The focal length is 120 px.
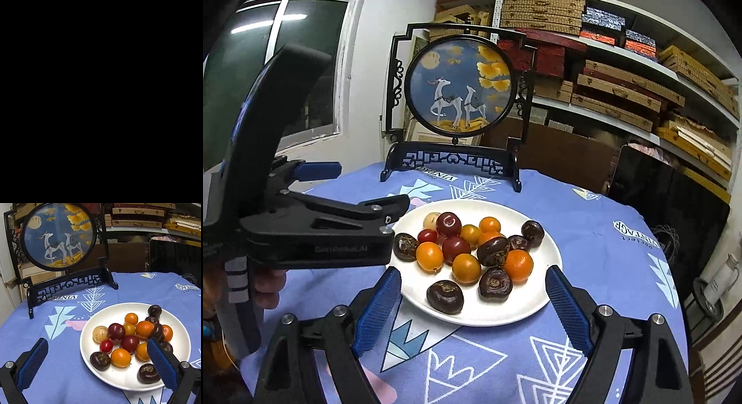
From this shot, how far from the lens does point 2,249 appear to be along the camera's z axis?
37.10 inches

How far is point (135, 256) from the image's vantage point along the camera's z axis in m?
1.129

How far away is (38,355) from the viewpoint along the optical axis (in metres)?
0.086

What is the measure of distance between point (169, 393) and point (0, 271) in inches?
61.83

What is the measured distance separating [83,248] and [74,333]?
1.102 feet

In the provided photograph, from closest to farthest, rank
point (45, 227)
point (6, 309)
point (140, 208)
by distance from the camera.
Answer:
point (45, 227), point (140, 208), point (6, 309)

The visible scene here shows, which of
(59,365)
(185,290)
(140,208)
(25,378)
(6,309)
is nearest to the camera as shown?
(25,378)

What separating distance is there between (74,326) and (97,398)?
8.34 inches

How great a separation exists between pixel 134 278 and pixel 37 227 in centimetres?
51.3

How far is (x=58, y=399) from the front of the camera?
16.3 centimetres

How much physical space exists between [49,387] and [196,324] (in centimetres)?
41.8

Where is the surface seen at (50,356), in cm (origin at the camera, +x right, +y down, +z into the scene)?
(-11.7, 12.6, 25.3)

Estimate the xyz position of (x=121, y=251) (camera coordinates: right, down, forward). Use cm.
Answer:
(21.3, -51.4, 112.2)

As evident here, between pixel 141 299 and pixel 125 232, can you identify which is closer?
pixel 141 299

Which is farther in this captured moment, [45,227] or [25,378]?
[45,227]

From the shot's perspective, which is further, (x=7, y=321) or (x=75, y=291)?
(x=75, y=291)

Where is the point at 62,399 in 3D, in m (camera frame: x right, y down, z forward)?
(-0.068, 0.176, 0.163)

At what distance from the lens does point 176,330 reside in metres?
0.263

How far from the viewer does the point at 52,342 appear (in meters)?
0.290

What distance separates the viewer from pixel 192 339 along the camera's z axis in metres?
0.245

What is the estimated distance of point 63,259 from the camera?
44.0 cm

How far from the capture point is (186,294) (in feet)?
1.391

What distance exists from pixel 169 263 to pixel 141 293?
0.859 m
